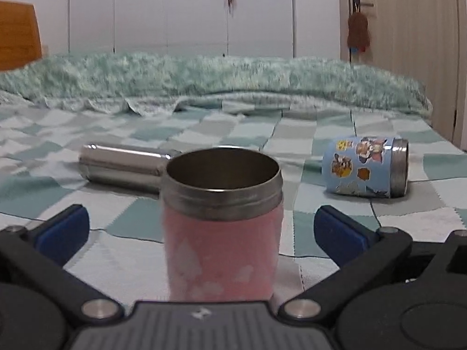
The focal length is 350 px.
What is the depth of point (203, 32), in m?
2.283
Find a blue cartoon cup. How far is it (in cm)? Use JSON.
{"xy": [366, 173], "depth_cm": 40.0}
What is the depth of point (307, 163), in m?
0.526
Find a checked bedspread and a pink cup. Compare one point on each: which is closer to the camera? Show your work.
Checked bedspread: at (433, 232), depth ≈ 28.8 cm
Pink cup: at (222, 237), depth ≈ 19.2 cm
Comparison: 19.2 < 28.8
Answer: pink cup
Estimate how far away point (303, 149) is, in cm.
66.2
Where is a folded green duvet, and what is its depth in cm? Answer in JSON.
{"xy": [202, 79], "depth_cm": 112.5}
